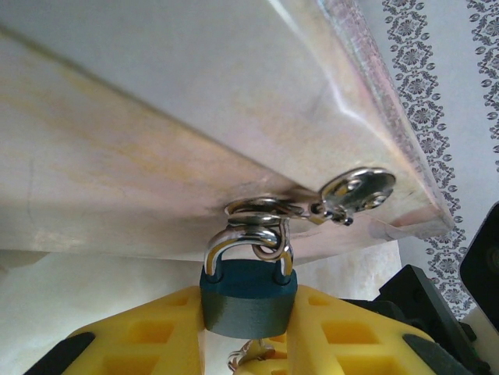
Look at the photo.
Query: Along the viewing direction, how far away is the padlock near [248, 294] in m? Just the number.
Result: 0.077
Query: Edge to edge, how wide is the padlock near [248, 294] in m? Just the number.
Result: 0.026
